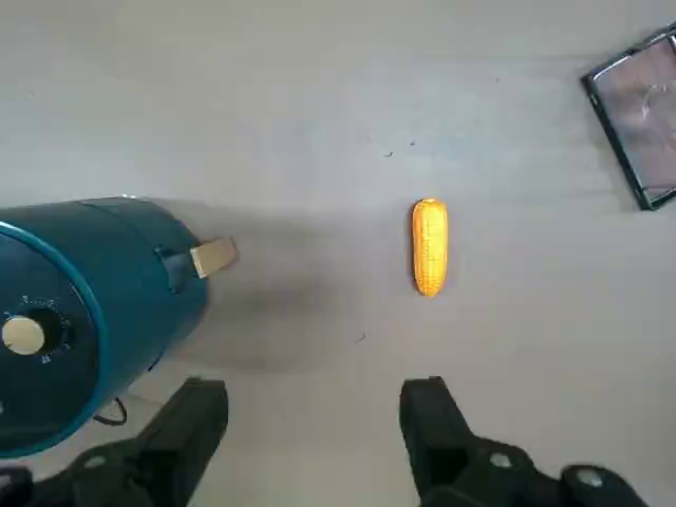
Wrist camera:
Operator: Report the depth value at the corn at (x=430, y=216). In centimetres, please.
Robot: 53.6 cm
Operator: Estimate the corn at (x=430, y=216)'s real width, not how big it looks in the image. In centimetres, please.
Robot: 4.5 cm
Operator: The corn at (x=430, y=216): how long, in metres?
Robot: 0.135 m
